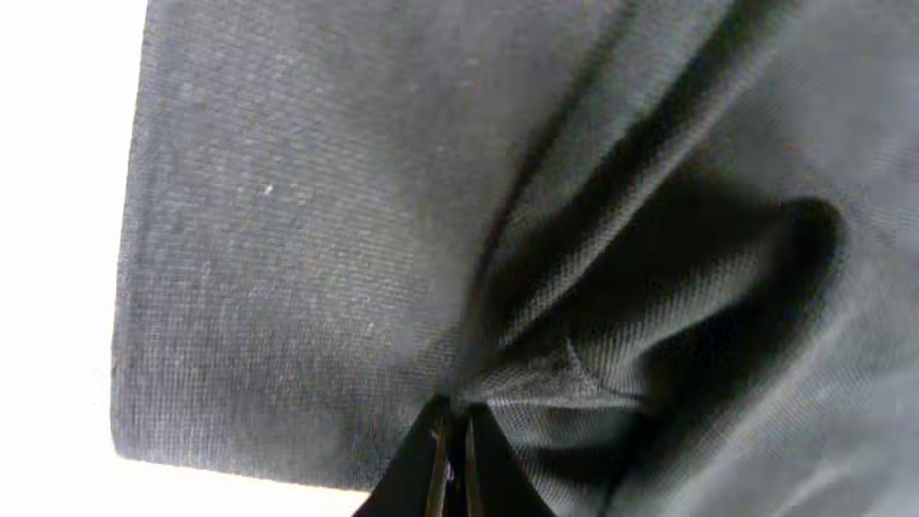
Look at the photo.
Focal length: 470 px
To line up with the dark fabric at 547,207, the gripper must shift right.
